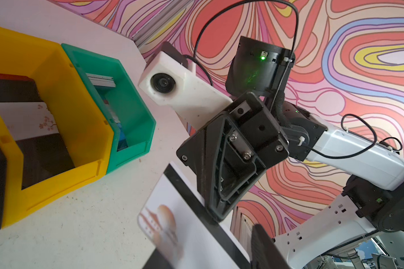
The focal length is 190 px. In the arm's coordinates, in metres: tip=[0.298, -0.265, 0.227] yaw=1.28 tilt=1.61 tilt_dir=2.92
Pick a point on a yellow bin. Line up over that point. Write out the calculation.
Yellow bin: pixel (27, 116)
Where the gripper would land: (201, 242)
Gap right in the picture ≈ -0.138 m
Gap up in the picture ≈ 0.162 m
Picture right, in the arm's axes = (cos(yaw), sin(yaw)) = (cos(1.28), sin(1.28)) = (0.287, 0.958)
Picture up, in the arm's axes = (-sin(yaw), cos(yaw)) = (-0.958, 0.287)
Move = gap right · picture right + gap up · picture up = -0.138 · (0.287, 0.958) + 0.162 · (-0.958, 0.287) = (-0.195, -0.086) m
Goal = tip + move = (0.298, -0.265) + (-0.195, -0.086) = (0.103, -0.351) m
Length of the move = √((-0.195)² + (-0.086)²) = 0.213 m
Already lined up (within 0.02 m)? 0.213 ≥ 0.02, so no
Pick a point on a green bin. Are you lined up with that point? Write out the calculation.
Green bin: pixel (102, 81)
Where the gripper would land: (201, 242)
Gap right in the picture ≈ -0.136 m
Gap up in the picture ≈ 0.288 m
Picture right, in the arm's axes = (cos(yaw), sin(yaw)) = (cos(1.28), sin(1.28)) = (0.287, 0.958)
Picture up, in the arm's axes = (-sin(yaw), cos(yaw)) = (-0.958, 0.287)
Move = gap right · picture right + gap up · picture up = -0.136 · (0.287, 0.958) + 0.288 · (-0.958, 0.287) = (-0.315, -0.048) m
Goal = tip + move = (0.298, -0.265) + (-0.315, -0.048) = (-0.017, -0.313) m
Length of the move = √((-0.315)² + (-0.048)²) = 0.319 m
Lined up (within 0.02 m)? 0.319 ≥ 0.02, so no
